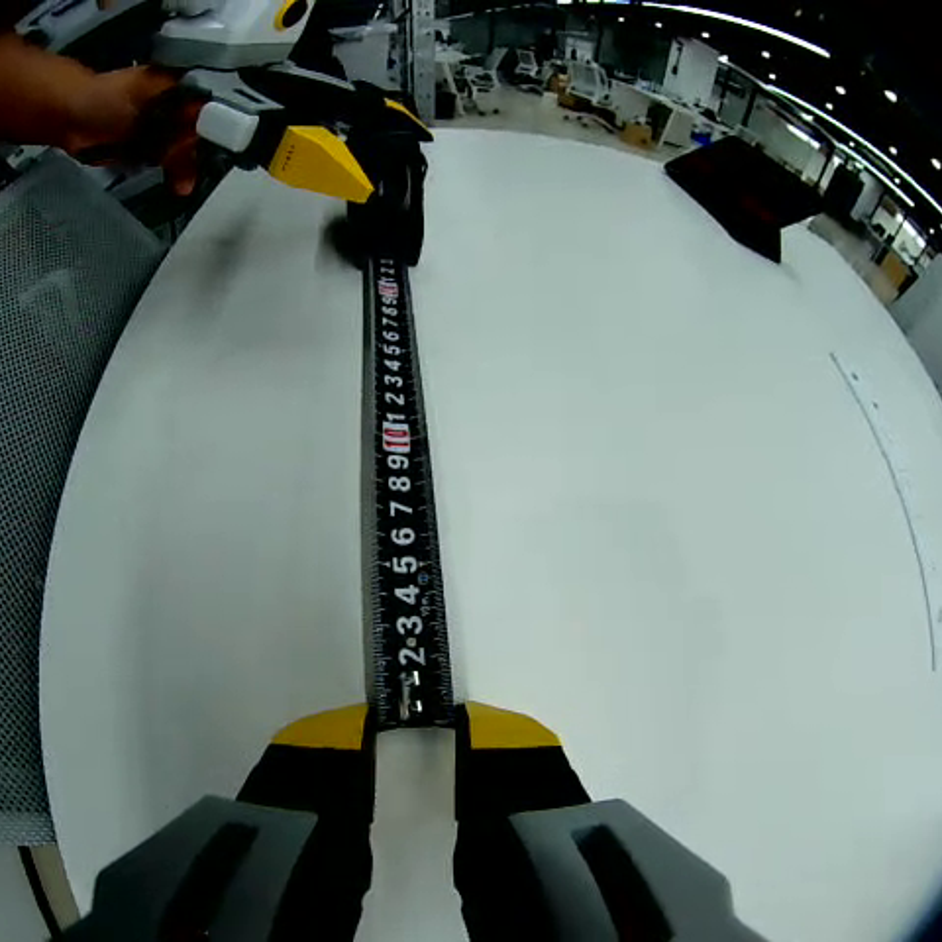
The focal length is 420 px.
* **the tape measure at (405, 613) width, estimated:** 2.3 centimeters.
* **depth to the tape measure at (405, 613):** 12.2 centimeters.
